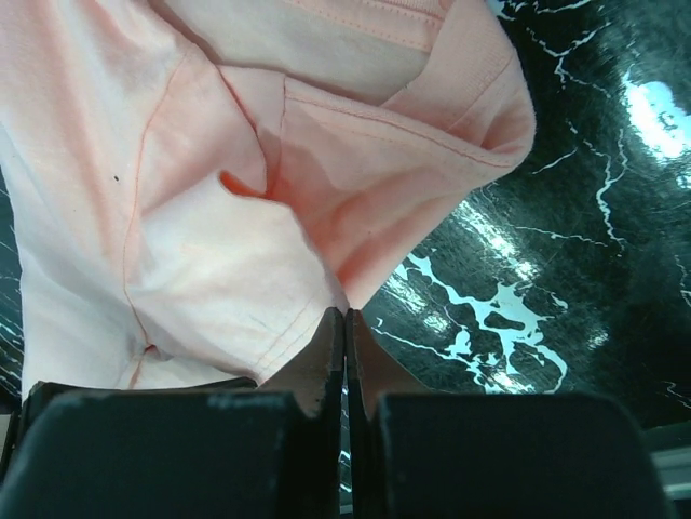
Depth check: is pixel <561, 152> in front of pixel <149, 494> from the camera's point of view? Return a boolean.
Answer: False
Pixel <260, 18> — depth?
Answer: Approximately 14.7 centimetres
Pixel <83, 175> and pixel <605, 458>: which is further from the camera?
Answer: Pixel <83, 175>
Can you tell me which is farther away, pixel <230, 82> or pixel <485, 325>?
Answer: Pixel <485, 325>
